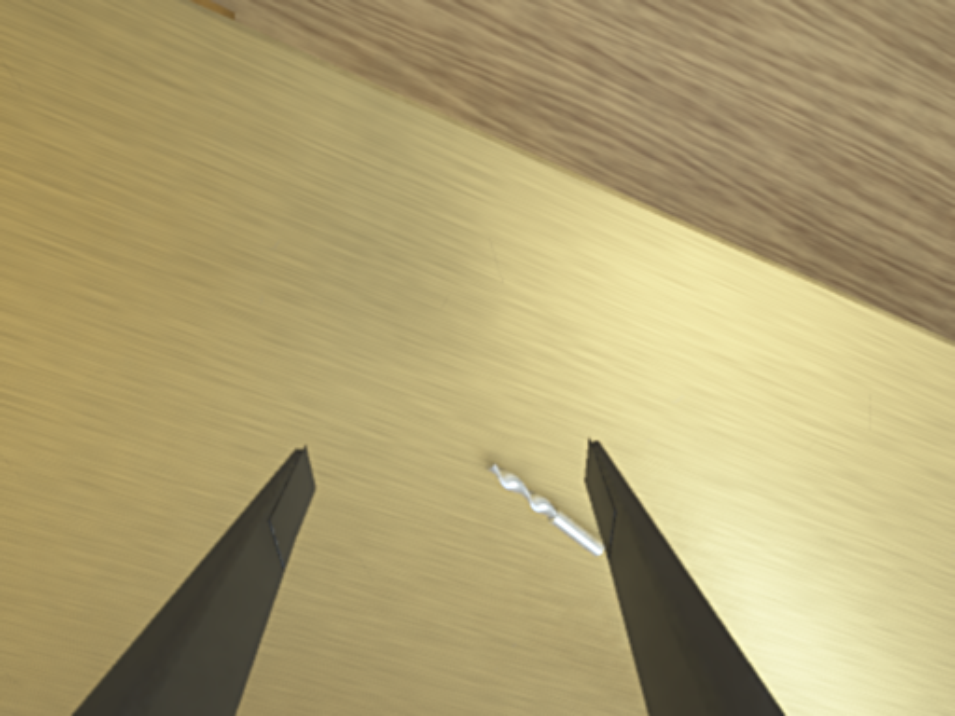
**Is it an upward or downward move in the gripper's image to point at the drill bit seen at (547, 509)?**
Go down to aim at the drill bit seen at (547, 509).

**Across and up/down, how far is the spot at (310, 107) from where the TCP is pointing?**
Roughly 0.055 m left and 0.098 m up.

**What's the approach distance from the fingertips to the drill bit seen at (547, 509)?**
Approx. 0.077 m.

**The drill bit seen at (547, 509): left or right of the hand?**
Pretty sure it's right.

